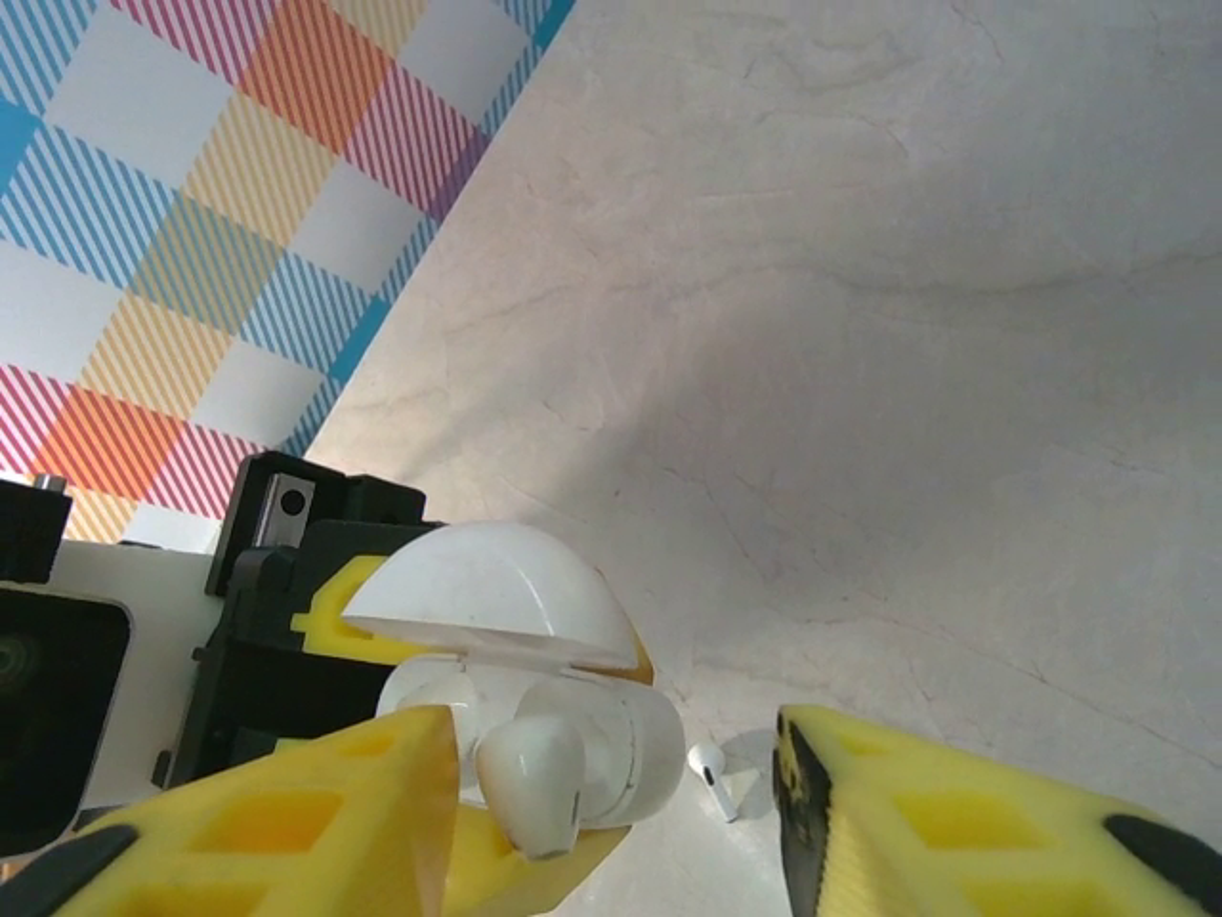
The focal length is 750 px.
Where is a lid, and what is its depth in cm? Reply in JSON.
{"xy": [485, 591], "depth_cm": 9.8}
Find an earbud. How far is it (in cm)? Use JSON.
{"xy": [707, 759], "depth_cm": 32.1}
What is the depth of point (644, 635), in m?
0.370
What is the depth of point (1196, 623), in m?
0.236
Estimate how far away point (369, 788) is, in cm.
7.0
